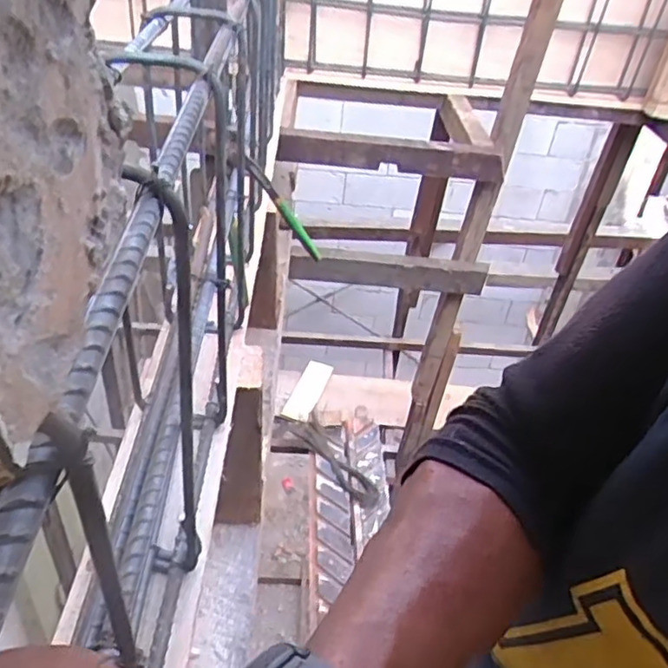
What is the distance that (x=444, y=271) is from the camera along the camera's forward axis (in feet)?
4.942

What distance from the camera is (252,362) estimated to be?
72.7 centimetres

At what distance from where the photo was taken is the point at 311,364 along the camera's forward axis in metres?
2.309

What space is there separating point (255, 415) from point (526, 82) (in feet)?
3.024

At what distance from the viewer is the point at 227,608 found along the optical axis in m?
0.737

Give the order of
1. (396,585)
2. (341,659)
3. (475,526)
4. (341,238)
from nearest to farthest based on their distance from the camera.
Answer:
(341,659)
(396,585)
(475,526)
(341,238)

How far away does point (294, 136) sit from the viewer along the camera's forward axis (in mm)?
1314

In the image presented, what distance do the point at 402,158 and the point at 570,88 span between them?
665 mm

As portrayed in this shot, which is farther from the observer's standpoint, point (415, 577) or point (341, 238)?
point (341, 238)

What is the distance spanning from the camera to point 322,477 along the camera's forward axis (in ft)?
6.143

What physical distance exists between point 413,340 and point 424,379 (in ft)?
2.638

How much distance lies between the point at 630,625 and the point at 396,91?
64.63 inches

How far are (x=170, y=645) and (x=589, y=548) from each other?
29.8 cm

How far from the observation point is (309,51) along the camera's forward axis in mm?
1804

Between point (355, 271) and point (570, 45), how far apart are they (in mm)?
795

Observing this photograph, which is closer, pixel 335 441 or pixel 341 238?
pixel 335 441

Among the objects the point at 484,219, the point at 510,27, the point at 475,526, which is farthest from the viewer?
the point at 510,27

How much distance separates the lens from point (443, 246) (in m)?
2.909

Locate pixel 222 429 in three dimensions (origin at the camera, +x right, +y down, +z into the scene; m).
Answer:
(-0.112, 0.096, 0.628)

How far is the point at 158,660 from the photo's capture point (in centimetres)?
42.0

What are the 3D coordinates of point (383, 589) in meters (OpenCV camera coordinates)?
(0.019, 0.101, 0.247)

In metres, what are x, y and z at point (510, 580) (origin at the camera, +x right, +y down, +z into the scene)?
(0.079, 0.111, 0.281)
